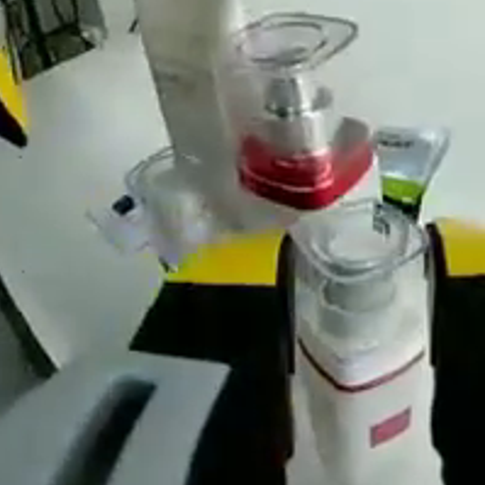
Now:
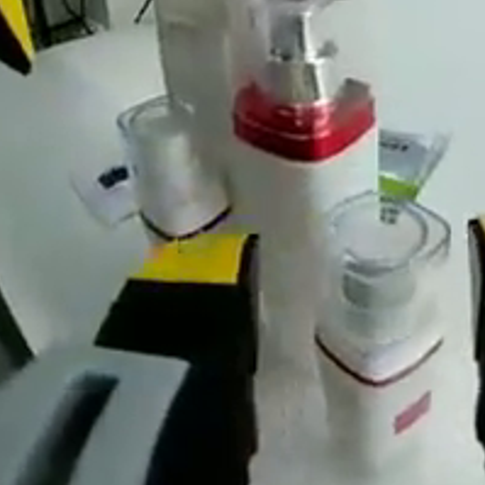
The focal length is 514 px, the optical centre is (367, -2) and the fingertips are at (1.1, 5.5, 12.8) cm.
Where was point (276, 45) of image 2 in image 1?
[271, 101]
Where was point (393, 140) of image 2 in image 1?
[395, 137]
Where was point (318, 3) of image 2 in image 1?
[309, 65]
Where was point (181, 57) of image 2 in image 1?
[180, 108]
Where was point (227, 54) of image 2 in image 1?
[223, 109]
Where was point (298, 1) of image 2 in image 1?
[290, 66]
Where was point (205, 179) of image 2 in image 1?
[218, 228]
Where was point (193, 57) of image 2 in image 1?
[192, 108]
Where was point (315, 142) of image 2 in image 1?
[318, 192]
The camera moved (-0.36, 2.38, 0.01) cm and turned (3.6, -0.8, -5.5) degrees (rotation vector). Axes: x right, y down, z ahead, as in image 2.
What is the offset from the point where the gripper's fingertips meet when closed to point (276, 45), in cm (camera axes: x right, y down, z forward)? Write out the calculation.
Same point in image 1: (271, 101)
Lens distortion: small
Corrected for the turn = (271, 101) rotated by (-3.6, 0.8, 5.5) degrees = (266, 125)
Parallax in y = 125 − 45 = 80 px
Pixels from centre = 125 − (-2) = 127 px
Depth = (focal length × move down − pixels from centre × move ahead) ÷ parallax = (514 × 2.38 − 127 × 0.01) ÷ 80 = (1223.32 − 1.27) ÷ 80 = 1222.05 ÷ 80 = 15.3 cm
Right of the camera = (x − centre x) × depth ÷ focal length = (276 − 367) × 15.3 ÷ 514 = -2.7 cm
Down from the camera = (y − centre y) × depth ÷ focal length = (45 − (-2)) × 15.3 ÷ 514 = 1.4 cm
Offset = (right, down, depth) − fingertips = (-2.7, 1.4, 15.3) − (1.1, 5.5, 12.8) = (-3.8, -4.1, 2.5) cm
Is that point where the fingertips would close? no
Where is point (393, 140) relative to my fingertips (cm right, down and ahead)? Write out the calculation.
Same point in image 1: (395, 137)
Lens distortion: small
Corrected for the turn = (395, 137) rotated by (-3.6, 0.8, 5.5) degrees = (388, 175)
Parallax in y = 175 − 140 = 35 px
Pixels from centre = 175 − (-2) = 177 px
Depth = (focal length × move down − pixels from centre × move ahead) ÷ parallax = (514 × 2.38 − 177 × 0.01) ÷ 35 = (1223.32 − 1.77) ÷ 35 = 1221.55 ÷ 35 = 34.9 cm
Right of the camera ≈ 1.8 cm
Down from the camera ≈ 9.9 cm
Offset = (right, down, depth) − fingertips = (1.8, 9.9, 34.9) − (1.1, 5.5, 12.8) = (0.7, 4.4, 22.1) cm
Is that point where the fingertips would close? no
